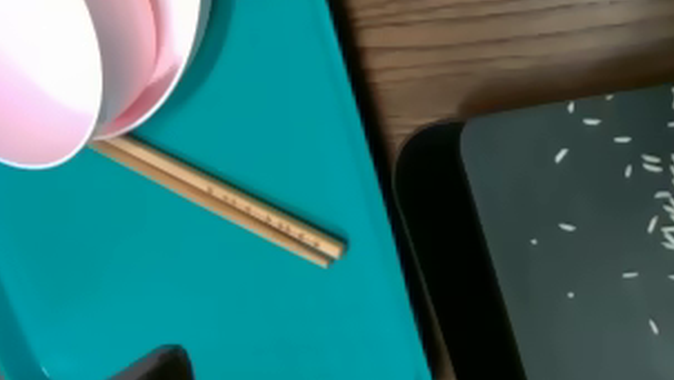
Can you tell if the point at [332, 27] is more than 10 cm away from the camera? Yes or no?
Yes.

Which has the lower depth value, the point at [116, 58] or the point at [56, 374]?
The point at [116, 58].

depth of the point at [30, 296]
48.2 cm.

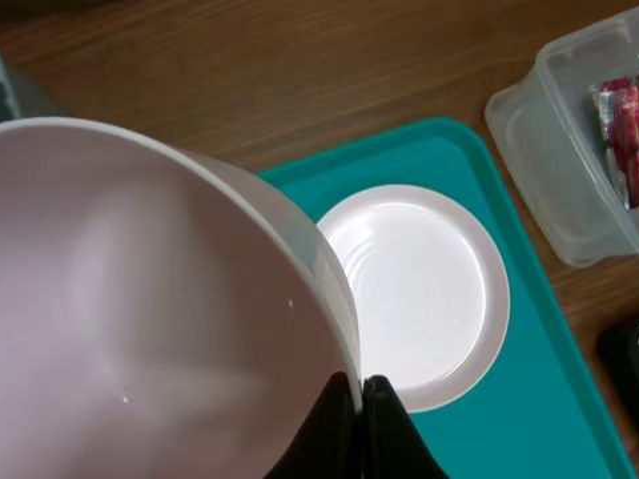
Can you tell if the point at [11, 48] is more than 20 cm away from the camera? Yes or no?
Yes.

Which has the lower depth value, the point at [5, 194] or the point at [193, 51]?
The point at [5, 194].

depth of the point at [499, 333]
35.5 cm.

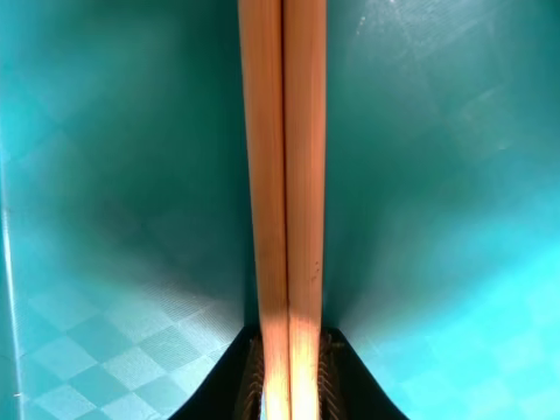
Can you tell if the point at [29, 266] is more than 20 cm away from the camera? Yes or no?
No.

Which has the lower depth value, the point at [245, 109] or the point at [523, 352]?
The point at [245, 109].

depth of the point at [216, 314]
9.2 cm.

